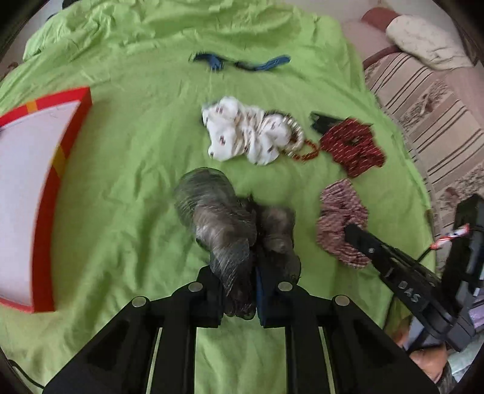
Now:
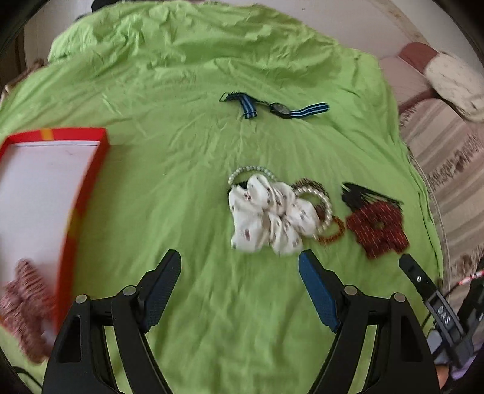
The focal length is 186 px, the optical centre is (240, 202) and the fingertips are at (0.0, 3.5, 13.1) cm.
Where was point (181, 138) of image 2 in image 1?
[156, 88]
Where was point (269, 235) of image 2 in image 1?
[243, 144]
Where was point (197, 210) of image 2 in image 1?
[173, 131]
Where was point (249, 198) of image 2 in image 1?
[220, 111]
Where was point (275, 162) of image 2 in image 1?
[244, 100]
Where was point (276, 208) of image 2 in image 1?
[247, 122]
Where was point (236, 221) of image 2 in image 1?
[211, 131]
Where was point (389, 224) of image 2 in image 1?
[363, 138]
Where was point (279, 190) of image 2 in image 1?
[249, 110]
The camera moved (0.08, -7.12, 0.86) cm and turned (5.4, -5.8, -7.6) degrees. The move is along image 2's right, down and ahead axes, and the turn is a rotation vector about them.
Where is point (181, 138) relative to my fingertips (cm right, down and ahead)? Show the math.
In image 1: (156, 88)
Lens distortion: too large to triangulate
Estimated depth ~ 22.1 cm
Right of the camera ~ -7.6 cm
Down from the camera ~ -8.2 cm
Offset = (right, down, depth) - fingertips = (-7.6, -8.2, 22.1) - (0.0, 3.5, 13.1) = (-7.6, -11.7, 9.0) cm
Between the fingers? no
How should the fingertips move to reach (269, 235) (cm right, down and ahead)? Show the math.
In image 1: (243, 144)
Lens distortion: small
Without the rotation = (243, 144) rotated by (-5.4, 5.8, 7.6) degrees = (268, 164)
Disparity in y = 164 - 235 = -71 px
Pixels from centre = 164 - 202 = -38 px
Depth = (focal length * move down - pixels from centre * move ahead) / disparity = (186 * (-7.12) - (-38) * 0.86) / (-71) = (-1324.32 - (-32.68)) / (-71) = -1291.64 / (-71) = 18.2 cm
Right of the camera = (x - centre x) * depth / focal length = (269 - 240) * 18.2 / 186 = 2.8 cm
Down from the camera = (y - centre y) * depth / focal length = (235 - 202) * 18.2 / 186 = 3.2 cm
Offset = (right, down, depth) - fingertips = (2.8, 3.2, 18.2) - (0.0, 3.5, 13.1) = (2.8, -0.3, 5.1) cm
Between the fingers? no
